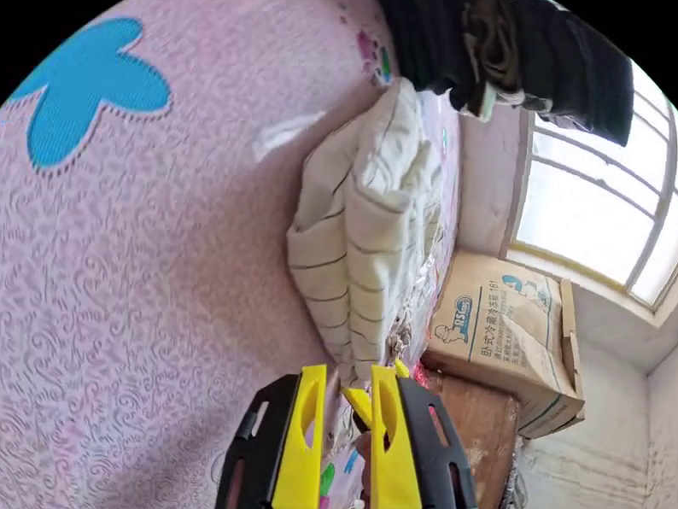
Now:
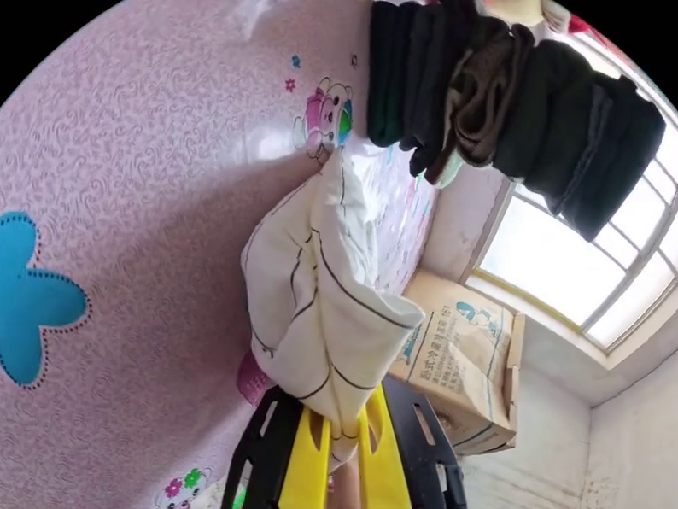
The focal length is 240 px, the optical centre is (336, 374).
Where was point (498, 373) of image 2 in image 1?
[556, 343]
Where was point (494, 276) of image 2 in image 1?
[532, 246]
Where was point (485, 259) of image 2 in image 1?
[519, 229]
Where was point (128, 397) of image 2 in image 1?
[184, 270]
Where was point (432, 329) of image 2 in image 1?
[484, 304]
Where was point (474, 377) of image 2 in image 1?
[534, 348]
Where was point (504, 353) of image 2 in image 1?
[558, 321]
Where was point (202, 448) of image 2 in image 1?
hidden
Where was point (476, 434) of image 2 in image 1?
[545, 409]
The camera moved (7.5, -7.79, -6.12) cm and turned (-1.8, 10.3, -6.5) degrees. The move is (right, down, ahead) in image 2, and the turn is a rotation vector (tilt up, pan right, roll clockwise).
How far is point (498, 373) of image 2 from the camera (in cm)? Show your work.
Same point in image 1: (556, 343)
Lens distortion: too large to triangulate
Depth by eye ≈ 136.3 cm
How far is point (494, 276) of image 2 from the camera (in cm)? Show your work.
Same point in image 1: (532, 246)
Lens distortion: too large to triangulate
Depth by eye ≈ 172.7 cm
